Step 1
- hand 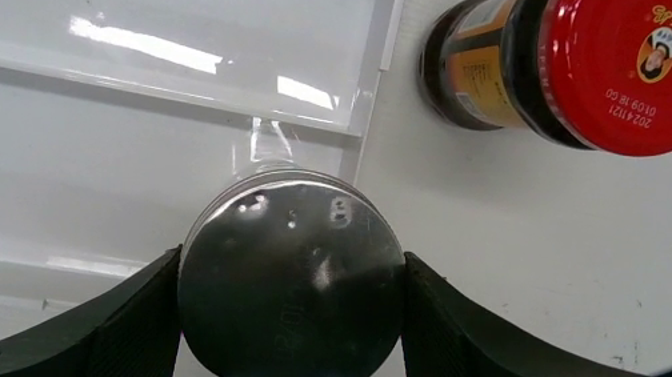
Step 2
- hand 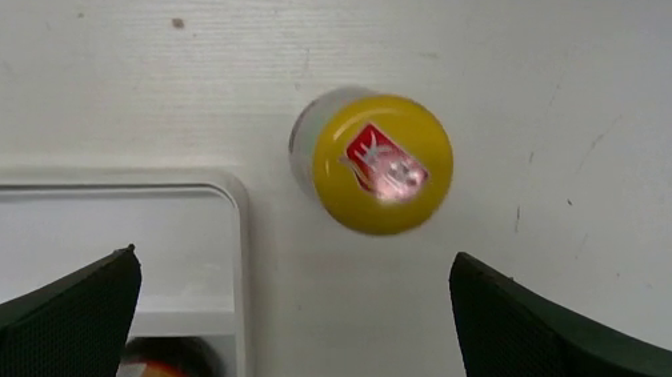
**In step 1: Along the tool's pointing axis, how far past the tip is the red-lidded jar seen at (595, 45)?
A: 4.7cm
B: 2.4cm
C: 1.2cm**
A: 4.7cm

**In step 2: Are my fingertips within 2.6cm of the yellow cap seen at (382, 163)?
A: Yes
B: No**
B: No

